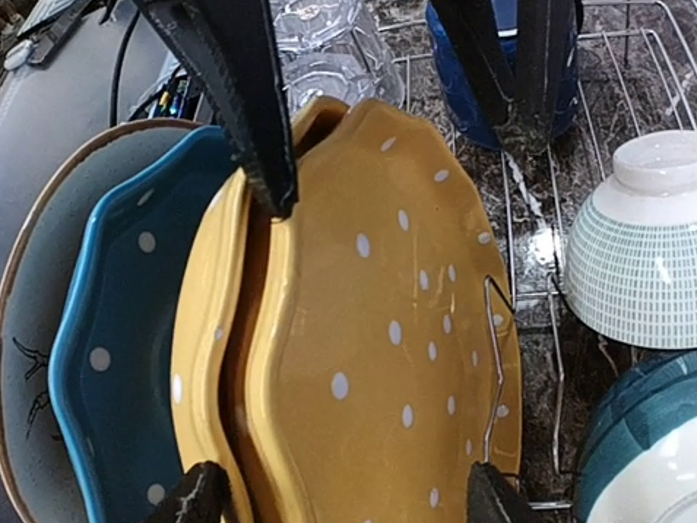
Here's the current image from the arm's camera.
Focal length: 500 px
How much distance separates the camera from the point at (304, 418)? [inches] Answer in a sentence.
The range from the camera to the point at (304, 418) is 4.7 inches.
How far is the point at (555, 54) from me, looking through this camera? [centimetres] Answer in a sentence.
The range from the camera to the point at (555, 54) is 10.2 centimetres.
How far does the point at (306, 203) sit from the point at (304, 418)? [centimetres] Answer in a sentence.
The straight-line distance between the point at (304, 418) and the point at (306, 203) is 5.7 centimetres.
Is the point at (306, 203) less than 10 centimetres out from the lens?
No.
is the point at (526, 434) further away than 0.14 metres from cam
Yes.
